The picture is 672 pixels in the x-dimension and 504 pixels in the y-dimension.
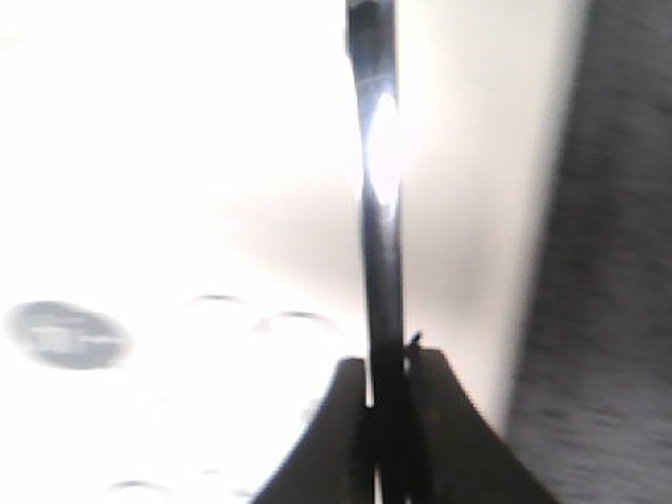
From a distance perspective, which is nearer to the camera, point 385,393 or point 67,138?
point 385,393

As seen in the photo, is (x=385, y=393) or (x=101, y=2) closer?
(x=385, y=393)

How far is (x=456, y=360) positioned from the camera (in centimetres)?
19.3

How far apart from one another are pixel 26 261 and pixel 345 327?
86mm

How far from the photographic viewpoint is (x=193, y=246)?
19.7cm

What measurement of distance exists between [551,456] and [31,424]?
140 mm

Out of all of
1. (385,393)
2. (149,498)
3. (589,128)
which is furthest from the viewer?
(149,498)

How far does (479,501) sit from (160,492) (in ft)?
0.508

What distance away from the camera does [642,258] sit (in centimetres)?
18.3

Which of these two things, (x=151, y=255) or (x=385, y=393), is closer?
(x=385, y=393)

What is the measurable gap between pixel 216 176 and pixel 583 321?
3.94 inches

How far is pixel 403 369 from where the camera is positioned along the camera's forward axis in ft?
0.355

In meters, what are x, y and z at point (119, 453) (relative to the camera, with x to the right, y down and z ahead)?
(-0.058, 0.054, 0.211)

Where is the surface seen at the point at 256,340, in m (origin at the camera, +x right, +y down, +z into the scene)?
(-0.021, 0.023, 0.199)

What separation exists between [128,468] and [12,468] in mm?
33

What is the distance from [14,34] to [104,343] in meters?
0.083

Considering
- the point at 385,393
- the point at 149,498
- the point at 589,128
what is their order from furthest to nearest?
the point at 149,498 > the point at 589,128 > the point at 385,393

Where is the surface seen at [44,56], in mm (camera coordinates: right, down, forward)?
(-73, -49, 192)

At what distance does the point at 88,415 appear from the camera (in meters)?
0.210

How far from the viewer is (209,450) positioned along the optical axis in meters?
0.207

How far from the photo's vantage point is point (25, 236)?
0.202m

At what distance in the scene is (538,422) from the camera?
195 mm

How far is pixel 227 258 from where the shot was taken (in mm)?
196
